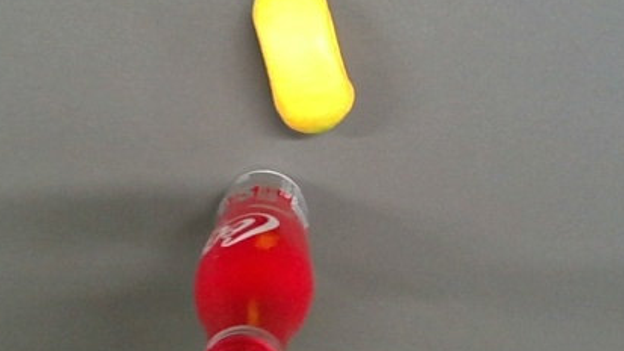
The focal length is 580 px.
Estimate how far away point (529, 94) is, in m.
0.343
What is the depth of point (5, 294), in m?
0.367
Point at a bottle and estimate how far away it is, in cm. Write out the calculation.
Position in the image: (254, 276)
Edges: (195, 301), (310, 301)
Apparent size = 310 - 195 = 115 px
Real size ≈ 4.7 cm
Distance from the camera = focal length * real size / apparent size = 580 * 4.7 / 115 = 23.7 cm
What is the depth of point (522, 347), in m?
0.387
